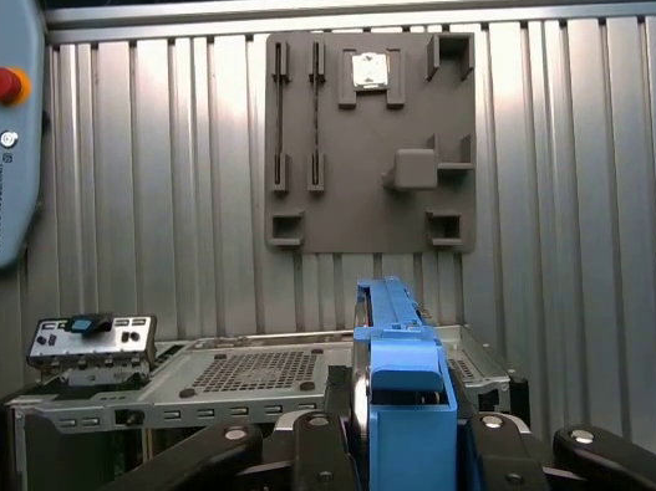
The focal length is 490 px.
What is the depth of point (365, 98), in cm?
48.6
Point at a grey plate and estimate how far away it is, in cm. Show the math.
Position in the image: (371, 179)
Endpoints: (370, 31), (370, 251)
Size in the image = 251 − 31 = 220 px
Actual size ≈ 21.7 cm
Distance from the camera = focal length × actual size / size in the image = 490 × 21.7 / 220 = 48.3 cm
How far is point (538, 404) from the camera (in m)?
0.48
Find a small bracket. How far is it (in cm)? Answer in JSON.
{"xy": [91, 339], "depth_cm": 36.0}
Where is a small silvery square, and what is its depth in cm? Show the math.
Position in the image: (371, 70)
Endpoints: (370, 52), (370, 90)
Size in the image = 90 − 52 = 38 px
Actual size ≈ 3.6 cm
Distance from the camera = focal length × actual size / size in the image = 490 × 3.6 / 38 = 46.4 cm
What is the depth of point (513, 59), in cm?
49.5
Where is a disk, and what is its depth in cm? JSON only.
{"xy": [401, 385], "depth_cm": 11.3}
